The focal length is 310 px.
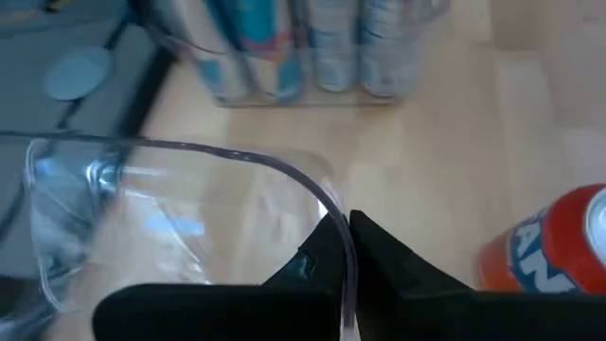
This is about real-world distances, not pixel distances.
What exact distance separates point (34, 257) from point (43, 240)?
0.056 ft

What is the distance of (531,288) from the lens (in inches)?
6.71

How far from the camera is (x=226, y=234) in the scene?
28.4 cm

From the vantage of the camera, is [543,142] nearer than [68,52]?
Yes

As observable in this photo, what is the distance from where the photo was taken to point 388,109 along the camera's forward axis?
321 millimetres

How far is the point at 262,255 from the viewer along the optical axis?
27.1 centimetres

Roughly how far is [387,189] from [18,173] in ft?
1.353

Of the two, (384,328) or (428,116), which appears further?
(428,116)

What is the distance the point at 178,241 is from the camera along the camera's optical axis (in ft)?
0.942

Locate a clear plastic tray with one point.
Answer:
(170, 218)

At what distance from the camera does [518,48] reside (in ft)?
1.099

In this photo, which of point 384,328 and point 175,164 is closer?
point 384,328

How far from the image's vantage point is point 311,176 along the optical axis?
11.76 inches

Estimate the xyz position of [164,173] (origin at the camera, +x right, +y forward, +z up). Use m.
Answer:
(-0.149, 0.323, 0.000)

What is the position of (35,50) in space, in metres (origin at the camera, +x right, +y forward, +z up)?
(-0.395, 0.444, 0.181)

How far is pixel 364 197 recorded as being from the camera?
0.926 feet

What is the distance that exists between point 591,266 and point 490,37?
0.305 meters

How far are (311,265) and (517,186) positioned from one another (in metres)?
0.275
